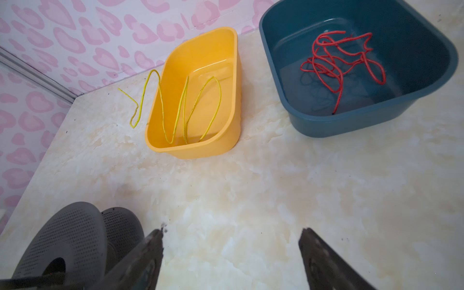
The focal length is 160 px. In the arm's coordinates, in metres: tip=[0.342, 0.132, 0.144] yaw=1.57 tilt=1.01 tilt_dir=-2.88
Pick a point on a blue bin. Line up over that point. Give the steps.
Blue bin: at (416, 54)
Spot straight below the gripper: (269, 238)
Gap right in the picture ≈ 0.197 m
Gap up in the picture ≈ 0.172 m
Picture right, in the arm's axes = (cos(yaw), sin(yaw)) = (cos(1.57), sin(1.57)) = (0.001, 1.000)
Picture up, in the arm's axes = (-sin(yaw), cos(yaw)) = (-1.000, 0.001)
Move = gap right * picture right + gap up * picture up = 0.197 * (0.001, 1.000) + 0.172 * (-1.000, 0.001) = (-0.172, 0.197) m
Target = tip + move = (0.342, 0.132) + (-0.172, 0.197) = (0.170, 0.329) m
Length of the move = sqrt((-0.172)^2 + 0.197^2) = 0.262 m
Lined up before the move (within 0.02 m)? 0.262 >= 0.02, so no
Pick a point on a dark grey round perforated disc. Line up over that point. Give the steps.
Dark grey round perforated disc: at (71, 237)
Spot straight below the gripper: (269, 238)
Gap right in the picture ≈ -0.272 m
Gap up in the picture ≈ 0.004 m
Picture right, in the arm's axes = (cos(yaw), sin(yaw)) = (cos(1.57), sin(1.57)) = (0.001, 1.000)
Picture up, in the arm's axes = (-sin(yaw), cos(yaw)) = (-1.000, 0.001)
Move = gap right * picture right + gap up * picture up = -0.272 * (0.001, 1.000) + 0.004 * (-1.000, 0.001) = (-0.004, -0.272) m
Target = tip + move = (0.342, 0.132) + (-0.004, -0.272) = (0.338, -0.140) m
Length of the move = sqrt((-0.004)^2 + (-0.272)^2) = 0.272 m
Lined up before the move (within 0.02 m)? 0.272 >= 0.02, so no
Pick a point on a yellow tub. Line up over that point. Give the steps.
Yellow tub: at (205, 57)
Spot straight below the gripper: (269, 238)
Gap right in the picture ≈ -0.097 m
Gap up in the picture ≈ 0.339 m
Picture right, in the arm's axes = (cos(yaw), sin(yaw)) = (cos(1.57), sin(1.57)) = (0.001, 1.000)
Picture up, in the arm's axes = (-sin(yaw), cos(yaw)) = (-1.000, 0.001)
Move = gap right * picture right + gap up * picture up = -0.097 * (0.001, 1.000) + 0.339 * (-1.000, 0.001) = (-0.339, -0.097) m
Target = tip + move = (0.342, 0.132) + (-0.339, -0.097) = (0.003, 0.035) m
Length of the move = sqrt((-0.339)^2 + (-0.097)^2) = 0.353 m
Lined up before the move (within 0.02 m)? 0.353 >= 0.02, so no
